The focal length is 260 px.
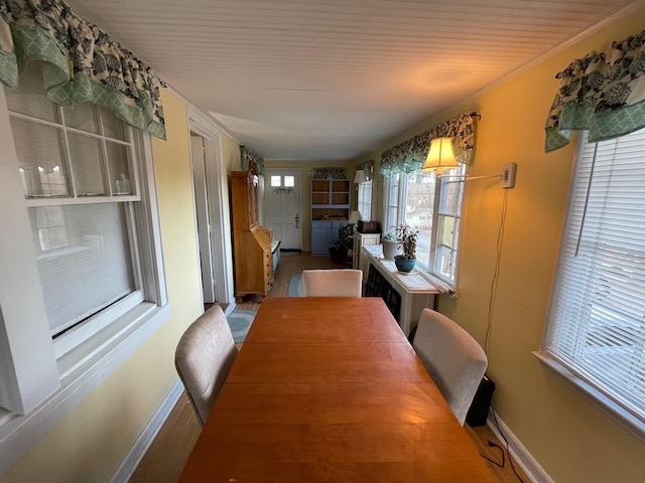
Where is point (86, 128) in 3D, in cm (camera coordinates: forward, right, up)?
(128, -117, 56)

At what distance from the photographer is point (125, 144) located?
149 cm

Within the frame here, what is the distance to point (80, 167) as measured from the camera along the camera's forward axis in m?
1.25

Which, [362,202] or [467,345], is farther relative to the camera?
[362,202]

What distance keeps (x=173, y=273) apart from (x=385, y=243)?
2262 mm

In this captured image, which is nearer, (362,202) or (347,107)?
(347,107)

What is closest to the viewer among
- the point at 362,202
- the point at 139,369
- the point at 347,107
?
the point at 139,369

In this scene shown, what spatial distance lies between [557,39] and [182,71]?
2033mm

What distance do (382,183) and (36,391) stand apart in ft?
13.4

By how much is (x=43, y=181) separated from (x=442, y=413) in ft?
5.84

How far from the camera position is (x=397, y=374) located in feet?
3.52

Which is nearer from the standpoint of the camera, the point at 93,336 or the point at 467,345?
the point at 467,345

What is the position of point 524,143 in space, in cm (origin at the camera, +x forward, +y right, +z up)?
(148, 116, 56)

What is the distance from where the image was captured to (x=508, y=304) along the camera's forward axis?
159 cm

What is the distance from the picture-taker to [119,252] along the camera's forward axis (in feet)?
5.07

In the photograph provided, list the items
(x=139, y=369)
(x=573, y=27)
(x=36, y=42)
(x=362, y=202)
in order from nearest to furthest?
(x=36, y=42)
(x=573, y=27)
(x=139, y=369)
(x=362, y=202)

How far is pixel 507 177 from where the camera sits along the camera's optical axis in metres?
1.57

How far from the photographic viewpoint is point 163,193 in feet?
5.94

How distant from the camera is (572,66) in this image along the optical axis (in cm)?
113

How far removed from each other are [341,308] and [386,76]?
5.00 feet

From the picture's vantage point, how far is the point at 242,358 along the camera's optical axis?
117cm

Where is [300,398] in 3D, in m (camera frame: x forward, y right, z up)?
(0.94, -0.08, -0.58)

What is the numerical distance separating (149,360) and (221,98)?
1.97 m
